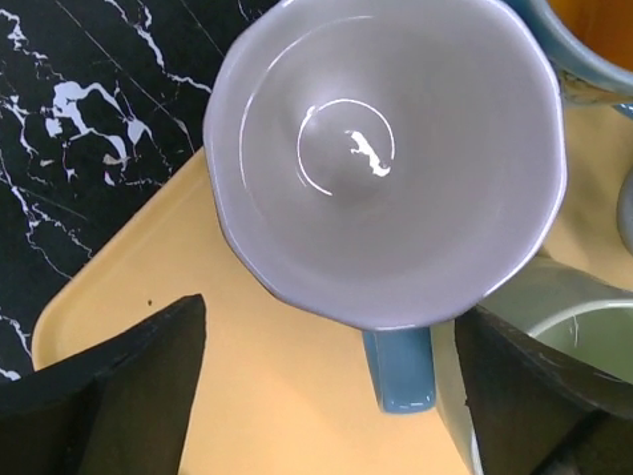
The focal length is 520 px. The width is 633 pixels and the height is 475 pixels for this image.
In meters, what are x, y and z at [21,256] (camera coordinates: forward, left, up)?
(0.231, 0.129, -0.008)

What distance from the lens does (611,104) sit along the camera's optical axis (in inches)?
5.44

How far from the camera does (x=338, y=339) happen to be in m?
0.240

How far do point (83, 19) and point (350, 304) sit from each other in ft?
0.573

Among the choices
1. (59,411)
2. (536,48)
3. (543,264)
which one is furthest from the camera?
(543,264)

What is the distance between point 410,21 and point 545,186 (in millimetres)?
49

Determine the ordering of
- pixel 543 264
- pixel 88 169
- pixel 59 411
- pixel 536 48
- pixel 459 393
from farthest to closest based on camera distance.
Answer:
pixel 88 169, pixel 543 264, pixel 459 393, pixel 536 48, pixel 59 411

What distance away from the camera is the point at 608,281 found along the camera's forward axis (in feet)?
0.787

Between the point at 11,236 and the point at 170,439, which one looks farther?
the point at 11,236

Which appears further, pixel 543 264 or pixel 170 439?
pixel 543 264

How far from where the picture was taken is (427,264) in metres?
0.123

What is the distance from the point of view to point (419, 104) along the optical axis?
11.9cm

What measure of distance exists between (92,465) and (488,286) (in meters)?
0.090

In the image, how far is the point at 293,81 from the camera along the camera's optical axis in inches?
4.49

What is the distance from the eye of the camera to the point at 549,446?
0.084 metres

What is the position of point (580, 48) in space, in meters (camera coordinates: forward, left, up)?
(0.110, -0.057, 0.041)

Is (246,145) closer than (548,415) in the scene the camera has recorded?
No

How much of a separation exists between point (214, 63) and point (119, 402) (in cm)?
16.6

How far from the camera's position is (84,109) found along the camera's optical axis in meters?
0.222

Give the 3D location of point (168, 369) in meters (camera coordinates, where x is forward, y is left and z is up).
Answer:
(0.115, 0.033, -0.029)

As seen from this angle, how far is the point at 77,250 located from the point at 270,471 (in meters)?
0.137

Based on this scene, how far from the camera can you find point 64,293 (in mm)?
223

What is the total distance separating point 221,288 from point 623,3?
19.6 centimetres
